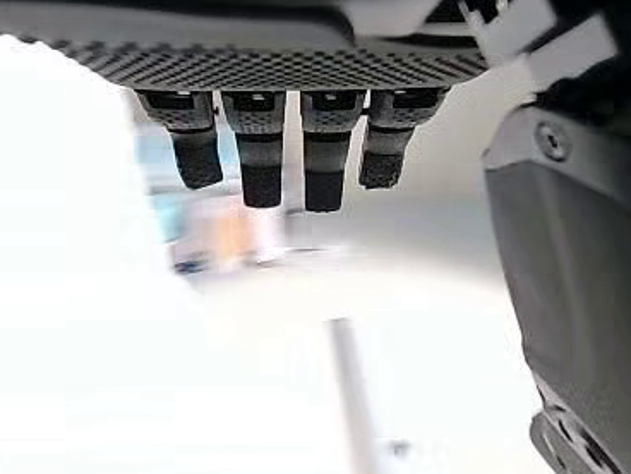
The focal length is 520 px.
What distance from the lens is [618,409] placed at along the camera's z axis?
0.071 metres

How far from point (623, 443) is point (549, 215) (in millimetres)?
36

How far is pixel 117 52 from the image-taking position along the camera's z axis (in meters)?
0.072

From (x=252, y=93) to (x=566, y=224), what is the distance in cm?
7.1

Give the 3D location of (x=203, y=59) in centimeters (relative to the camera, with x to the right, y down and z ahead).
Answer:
(-1.7, -2.6, 7.7)

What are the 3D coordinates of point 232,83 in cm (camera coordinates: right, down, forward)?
(-1.4, -2.6, 8.9)

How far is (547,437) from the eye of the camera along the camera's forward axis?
0.100 metres

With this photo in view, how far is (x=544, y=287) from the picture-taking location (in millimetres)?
75

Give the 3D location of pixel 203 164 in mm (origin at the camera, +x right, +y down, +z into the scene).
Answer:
(-35, -22, 160)

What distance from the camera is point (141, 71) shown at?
0.081 metres

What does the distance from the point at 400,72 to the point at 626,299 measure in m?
0.045

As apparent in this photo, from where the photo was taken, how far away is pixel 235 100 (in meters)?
0.120

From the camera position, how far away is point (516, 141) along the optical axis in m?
0.069

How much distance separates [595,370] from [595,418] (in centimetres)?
1.0

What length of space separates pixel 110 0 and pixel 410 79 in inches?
1.78

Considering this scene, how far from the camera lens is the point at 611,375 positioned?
6.8 cm

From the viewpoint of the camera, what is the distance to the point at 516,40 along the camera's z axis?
0.200ft

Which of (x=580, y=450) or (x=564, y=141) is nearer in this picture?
(x=564, y=141)
